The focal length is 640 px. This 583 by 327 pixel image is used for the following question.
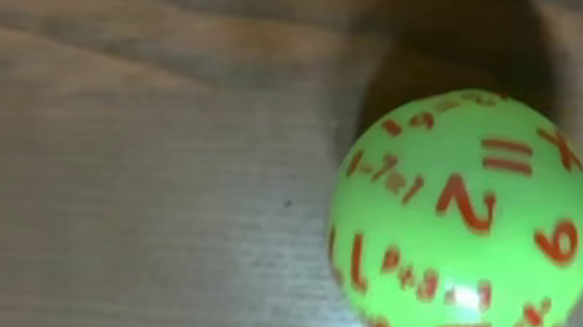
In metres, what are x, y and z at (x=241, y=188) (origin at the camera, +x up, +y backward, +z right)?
(-0.008, -0.197, -0.015)

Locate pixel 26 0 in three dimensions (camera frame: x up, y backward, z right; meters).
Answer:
(0.046, -0.196, -0.075)

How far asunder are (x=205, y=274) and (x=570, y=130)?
4.69 inches

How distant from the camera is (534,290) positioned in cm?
12.3

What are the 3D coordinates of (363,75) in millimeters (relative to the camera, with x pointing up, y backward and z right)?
(25, -184, 21)

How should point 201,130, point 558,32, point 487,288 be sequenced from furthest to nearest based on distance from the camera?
point 201,130, point 558,32, point 487,288

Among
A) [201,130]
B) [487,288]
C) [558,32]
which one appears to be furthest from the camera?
[201,130]

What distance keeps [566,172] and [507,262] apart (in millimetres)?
24

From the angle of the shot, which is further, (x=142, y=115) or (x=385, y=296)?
(x=142, y=115)

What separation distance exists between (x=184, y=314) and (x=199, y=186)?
4.4 centimetres

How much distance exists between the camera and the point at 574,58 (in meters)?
0.173

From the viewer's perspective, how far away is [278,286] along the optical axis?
20.2cm

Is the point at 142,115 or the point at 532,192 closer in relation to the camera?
the point at 532,192

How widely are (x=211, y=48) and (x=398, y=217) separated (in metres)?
0.086

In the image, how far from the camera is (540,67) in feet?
0.575

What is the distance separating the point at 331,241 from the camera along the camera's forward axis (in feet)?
0.483

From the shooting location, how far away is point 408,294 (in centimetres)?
12.8

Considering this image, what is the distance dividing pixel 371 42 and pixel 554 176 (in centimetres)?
7.3

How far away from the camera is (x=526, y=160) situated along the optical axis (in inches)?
4.99

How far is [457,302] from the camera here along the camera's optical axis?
0.124 m

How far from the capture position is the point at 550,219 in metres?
0.123

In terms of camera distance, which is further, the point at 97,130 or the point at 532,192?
the point at 97,130

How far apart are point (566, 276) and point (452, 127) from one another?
3.9 cm
